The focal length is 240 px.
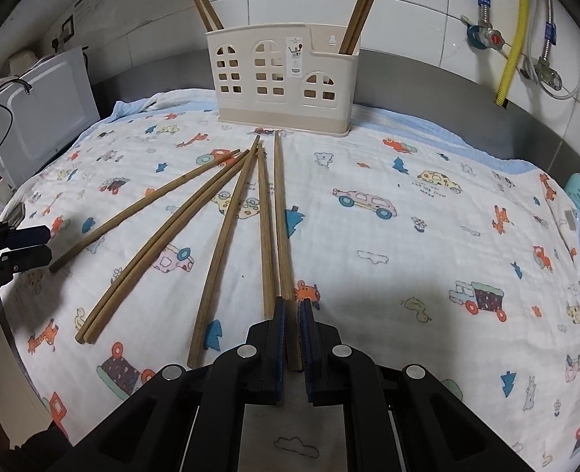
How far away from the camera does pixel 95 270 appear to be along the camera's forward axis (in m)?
0.150

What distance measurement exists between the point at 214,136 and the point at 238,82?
3.19 inches

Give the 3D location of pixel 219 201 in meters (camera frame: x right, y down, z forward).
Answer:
(-0.059, -0.029, 0.196)

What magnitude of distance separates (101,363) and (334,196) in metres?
0.218

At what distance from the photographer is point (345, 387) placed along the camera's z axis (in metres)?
0.065

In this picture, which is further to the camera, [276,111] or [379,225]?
[276,111]

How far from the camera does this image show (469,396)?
88mm

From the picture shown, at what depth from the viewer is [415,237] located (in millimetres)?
170

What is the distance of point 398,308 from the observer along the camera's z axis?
0.132 meters

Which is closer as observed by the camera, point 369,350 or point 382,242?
point 369,350

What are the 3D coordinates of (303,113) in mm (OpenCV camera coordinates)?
(16, -152, 272)

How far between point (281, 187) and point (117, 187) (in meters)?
0.192

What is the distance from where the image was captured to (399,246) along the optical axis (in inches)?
6.46

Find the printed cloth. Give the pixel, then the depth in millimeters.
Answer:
(427, 252), 160 millimeters

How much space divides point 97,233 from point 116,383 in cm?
14.3

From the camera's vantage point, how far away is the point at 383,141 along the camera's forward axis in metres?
0.279

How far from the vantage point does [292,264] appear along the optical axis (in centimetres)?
15.4

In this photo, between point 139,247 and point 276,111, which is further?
point 276,111
